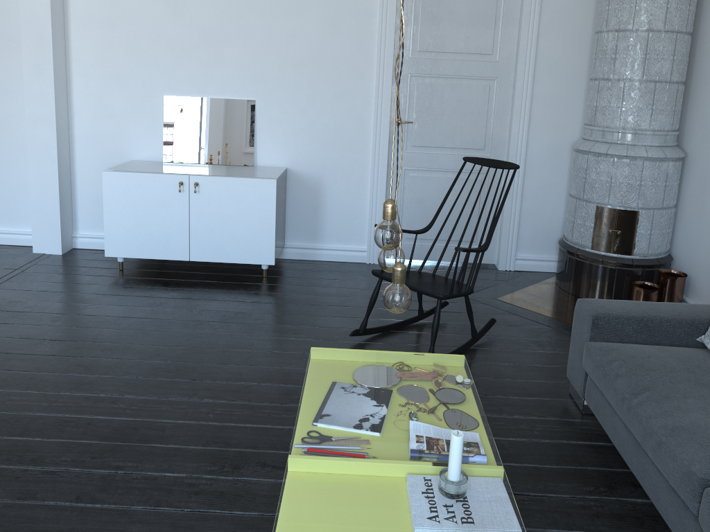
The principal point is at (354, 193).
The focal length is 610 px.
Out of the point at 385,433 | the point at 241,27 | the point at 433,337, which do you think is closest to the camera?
the point at 433,337

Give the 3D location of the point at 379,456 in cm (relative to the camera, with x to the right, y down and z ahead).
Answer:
(40, 424, 984)

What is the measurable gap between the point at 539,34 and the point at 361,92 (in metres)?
1.38

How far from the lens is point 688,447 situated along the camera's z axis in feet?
6.22

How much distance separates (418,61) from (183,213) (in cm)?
205

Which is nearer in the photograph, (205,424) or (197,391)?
(205,424)

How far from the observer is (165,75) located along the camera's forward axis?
4.61 metres

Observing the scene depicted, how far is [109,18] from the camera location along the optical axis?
4545 mm

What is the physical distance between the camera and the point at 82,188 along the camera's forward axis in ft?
15.7

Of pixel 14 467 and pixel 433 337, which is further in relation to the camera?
pixel 433 337

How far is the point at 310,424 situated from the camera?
9.38 metres

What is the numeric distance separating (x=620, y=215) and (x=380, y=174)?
5.64ft

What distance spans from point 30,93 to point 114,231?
48.3 inches

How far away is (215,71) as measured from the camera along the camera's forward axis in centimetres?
460

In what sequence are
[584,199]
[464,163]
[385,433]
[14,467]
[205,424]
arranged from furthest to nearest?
[385,433] > [584,199] > [464,163] > [205,424] > [14,467]

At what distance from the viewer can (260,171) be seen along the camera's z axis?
831cm

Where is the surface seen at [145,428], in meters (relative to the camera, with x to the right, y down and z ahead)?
(-0.85, 0.96, 2.49)

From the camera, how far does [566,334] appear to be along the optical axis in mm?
3626

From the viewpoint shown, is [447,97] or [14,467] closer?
[14,467]

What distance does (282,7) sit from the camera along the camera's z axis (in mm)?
4504

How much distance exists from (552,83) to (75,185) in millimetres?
3749

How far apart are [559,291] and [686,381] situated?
6.85 ft

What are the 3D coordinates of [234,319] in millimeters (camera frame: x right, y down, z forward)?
(-714, 751, 3625)
